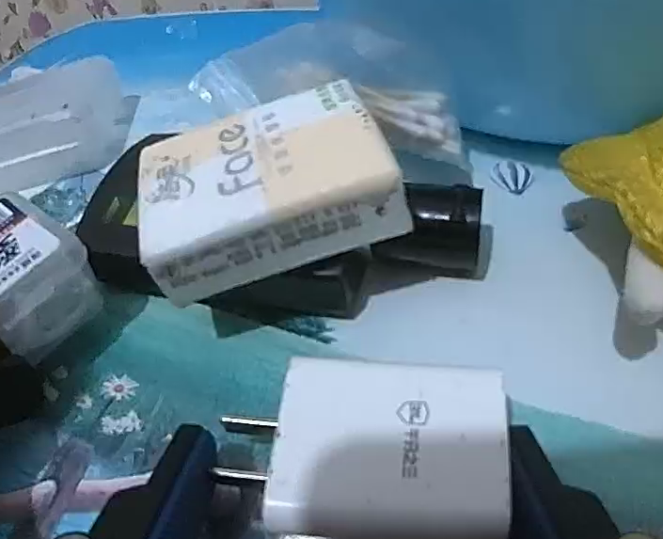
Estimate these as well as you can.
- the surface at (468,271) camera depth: 166 millimetres
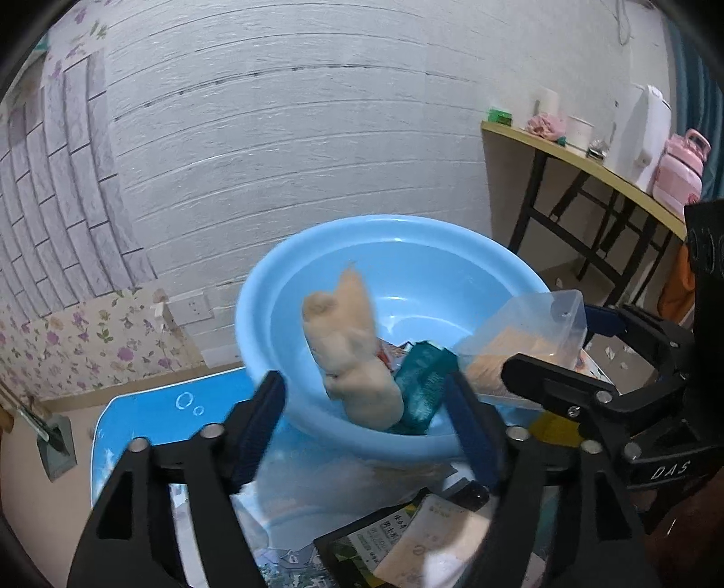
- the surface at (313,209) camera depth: 613 millimetres
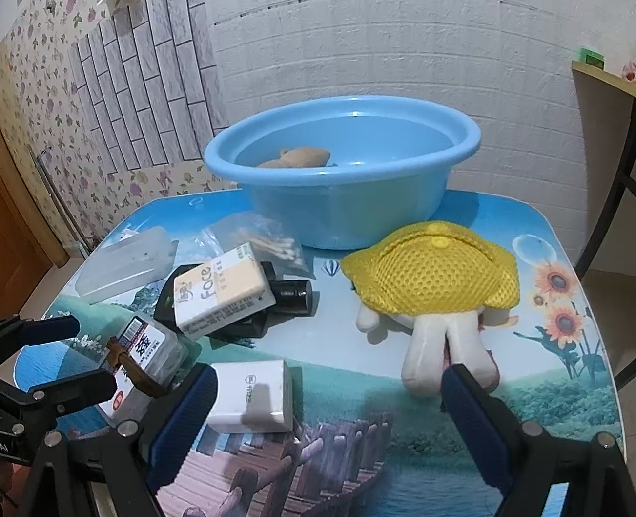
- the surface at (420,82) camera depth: 580 millimetres
